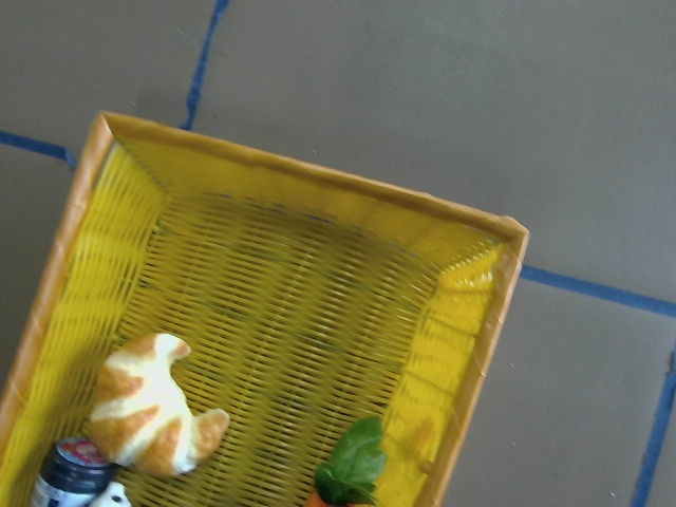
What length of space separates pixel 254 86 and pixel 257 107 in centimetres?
1.7

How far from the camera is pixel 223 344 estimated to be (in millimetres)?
363

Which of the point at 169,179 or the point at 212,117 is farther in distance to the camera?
the point at 212,117

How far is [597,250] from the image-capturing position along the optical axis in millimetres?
359

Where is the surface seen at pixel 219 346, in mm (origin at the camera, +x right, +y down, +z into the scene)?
(-89, 71, 363)

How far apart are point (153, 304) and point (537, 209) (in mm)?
296

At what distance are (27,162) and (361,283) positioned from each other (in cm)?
28.6

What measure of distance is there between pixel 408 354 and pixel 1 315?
0.32m

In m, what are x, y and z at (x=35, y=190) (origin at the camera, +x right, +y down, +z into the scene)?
(-0.243, -0.049, 0.390)

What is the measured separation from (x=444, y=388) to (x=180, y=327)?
196 millimetres

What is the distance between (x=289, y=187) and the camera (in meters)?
0.33

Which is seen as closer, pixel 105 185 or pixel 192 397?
pixel 105 185

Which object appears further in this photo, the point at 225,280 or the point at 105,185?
the point at 225,280

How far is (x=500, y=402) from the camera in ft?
1.18

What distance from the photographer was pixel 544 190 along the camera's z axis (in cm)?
36.3

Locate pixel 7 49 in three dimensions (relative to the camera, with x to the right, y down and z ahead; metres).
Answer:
(-0.271, -0.166, 0.397)

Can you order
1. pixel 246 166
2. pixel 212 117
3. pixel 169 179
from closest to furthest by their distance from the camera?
pixel 246 166, pixel 169 179, pixel 212 117

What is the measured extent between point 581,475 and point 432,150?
262mm

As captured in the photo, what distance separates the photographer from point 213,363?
0.36 meters

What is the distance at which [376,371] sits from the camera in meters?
0.36

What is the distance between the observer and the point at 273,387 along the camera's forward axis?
361mm

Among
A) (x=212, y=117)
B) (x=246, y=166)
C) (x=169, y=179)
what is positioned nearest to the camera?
(x=246, y=166)

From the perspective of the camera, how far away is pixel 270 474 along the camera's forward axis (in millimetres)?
357
